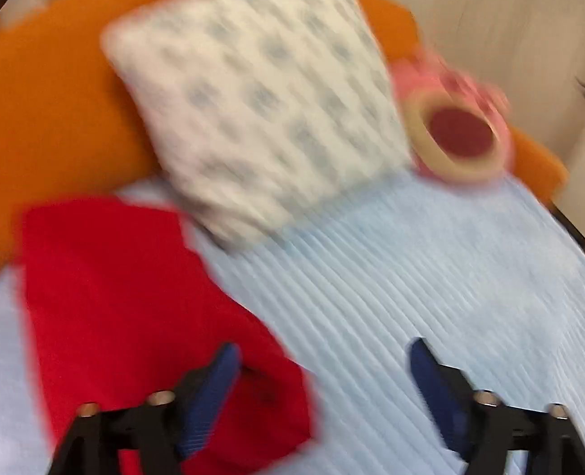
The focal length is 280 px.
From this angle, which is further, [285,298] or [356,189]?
[356,189]

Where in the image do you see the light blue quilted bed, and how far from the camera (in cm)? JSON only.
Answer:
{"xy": [453, 303], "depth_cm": 28.8}

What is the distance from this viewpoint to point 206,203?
1.100 ft

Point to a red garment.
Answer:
[138,317]

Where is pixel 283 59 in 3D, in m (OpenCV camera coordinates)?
(-0.017, -0.228, 0.299)

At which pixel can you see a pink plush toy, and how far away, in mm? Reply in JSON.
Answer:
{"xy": [458, 132], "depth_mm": 452}

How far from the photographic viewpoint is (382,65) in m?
0.36

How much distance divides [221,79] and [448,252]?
0.38m

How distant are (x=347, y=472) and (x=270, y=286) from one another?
0.21 meters

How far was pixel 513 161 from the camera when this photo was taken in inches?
19.96

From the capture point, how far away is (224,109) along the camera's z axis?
312 millimetres

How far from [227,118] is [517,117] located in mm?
2145

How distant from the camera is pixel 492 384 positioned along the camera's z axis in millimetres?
207

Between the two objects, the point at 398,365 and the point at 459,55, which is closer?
the point at 398,365

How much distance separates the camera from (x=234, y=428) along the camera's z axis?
173 millimetres

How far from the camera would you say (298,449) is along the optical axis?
17.7 centimetres

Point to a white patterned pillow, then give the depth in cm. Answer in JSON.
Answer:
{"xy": [264, 110], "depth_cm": 32.0}

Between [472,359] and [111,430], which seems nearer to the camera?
[111,430]

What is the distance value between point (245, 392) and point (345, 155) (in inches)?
12.96

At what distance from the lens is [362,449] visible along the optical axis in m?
0.17

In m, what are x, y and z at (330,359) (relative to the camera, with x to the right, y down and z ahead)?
(0.035, 0.114, 0.239)
